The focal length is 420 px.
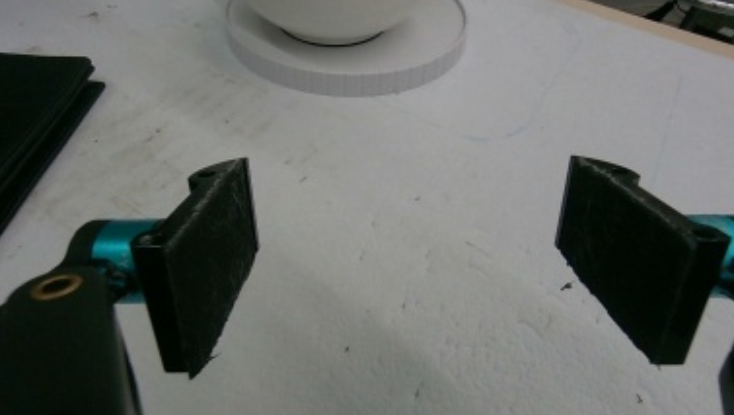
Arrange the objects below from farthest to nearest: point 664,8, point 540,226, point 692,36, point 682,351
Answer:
point 664,8
point 692,36
point 540,226
point 682,351

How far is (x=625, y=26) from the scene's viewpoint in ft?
1.067

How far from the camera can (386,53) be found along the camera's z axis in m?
0.259

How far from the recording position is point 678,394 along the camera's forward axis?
14.8 centimetres

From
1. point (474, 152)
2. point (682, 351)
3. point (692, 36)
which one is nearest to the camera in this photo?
point (682, 351)

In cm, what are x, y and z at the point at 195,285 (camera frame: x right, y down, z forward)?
(-3.2, 1.5, 8.0)

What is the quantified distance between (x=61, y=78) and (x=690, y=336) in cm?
27.8

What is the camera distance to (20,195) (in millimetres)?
187

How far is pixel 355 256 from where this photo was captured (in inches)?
7.08

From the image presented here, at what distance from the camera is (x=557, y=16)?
32.8 centimetres

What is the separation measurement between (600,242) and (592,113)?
18.7 cm

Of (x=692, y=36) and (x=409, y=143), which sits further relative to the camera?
(x=692, y=36)

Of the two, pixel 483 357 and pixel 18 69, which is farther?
pixel 18 69

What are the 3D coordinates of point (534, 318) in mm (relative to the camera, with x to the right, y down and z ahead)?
(66, 43, 164)

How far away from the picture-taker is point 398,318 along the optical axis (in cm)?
16.3

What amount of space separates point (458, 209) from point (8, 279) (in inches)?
7.39

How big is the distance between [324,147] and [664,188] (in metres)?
0.177

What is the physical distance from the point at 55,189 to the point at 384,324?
0.535ft

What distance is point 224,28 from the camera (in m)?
0.295

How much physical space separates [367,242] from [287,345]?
0.055 meters

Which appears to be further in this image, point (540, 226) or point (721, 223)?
point (540, 226)

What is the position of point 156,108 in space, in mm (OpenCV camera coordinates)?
(-117, -55, 237)

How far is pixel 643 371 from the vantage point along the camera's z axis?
0.501 ft
